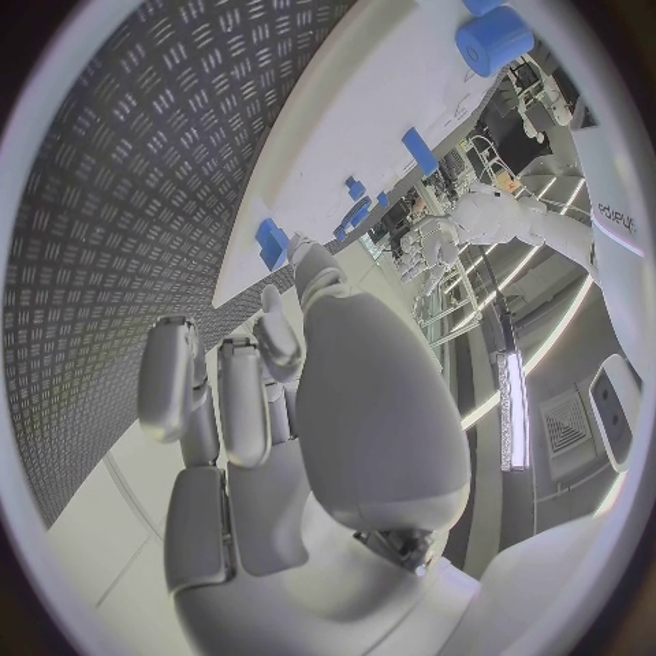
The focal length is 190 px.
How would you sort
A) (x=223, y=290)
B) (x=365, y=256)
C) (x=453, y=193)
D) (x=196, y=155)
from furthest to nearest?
1. (x=365, y=256)
2. (x=453, y=193)
3. (x=223, y=290)
4. (x=196, y=155)

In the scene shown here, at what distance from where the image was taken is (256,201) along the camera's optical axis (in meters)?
0.087

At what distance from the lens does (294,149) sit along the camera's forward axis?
6.4 cm

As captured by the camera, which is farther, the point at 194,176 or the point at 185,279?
the point at 185,279

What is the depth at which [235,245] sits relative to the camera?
0.105 meters

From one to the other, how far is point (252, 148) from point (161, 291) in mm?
78

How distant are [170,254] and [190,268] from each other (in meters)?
0.022

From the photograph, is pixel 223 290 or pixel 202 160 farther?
pixel 223 290

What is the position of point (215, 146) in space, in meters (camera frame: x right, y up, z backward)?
(-0.039, 0.053, -0.049)

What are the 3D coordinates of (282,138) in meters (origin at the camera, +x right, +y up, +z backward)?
(-0.017, 0.063, -0.061)

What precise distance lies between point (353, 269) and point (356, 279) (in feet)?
0.223

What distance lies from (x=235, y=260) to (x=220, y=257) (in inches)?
0.47

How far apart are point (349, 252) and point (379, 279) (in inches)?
11.42

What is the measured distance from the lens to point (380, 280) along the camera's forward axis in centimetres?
139.4

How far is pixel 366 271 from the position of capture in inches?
54.74

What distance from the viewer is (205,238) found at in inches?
3.32

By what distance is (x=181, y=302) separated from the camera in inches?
4.20

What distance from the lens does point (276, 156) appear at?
0.218 ft

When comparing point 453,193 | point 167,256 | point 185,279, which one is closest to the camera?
point 167,256

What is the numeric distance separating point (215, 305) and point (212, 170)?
11.7cm

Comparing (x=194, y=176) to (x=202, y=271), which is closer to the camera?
(x=194, y=176)

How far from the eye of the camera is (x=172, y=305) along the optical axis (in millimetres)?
100

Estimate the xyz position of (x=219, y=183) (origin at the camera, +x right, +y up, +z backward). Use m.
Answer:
(-0.045, 0.050, -0.064)
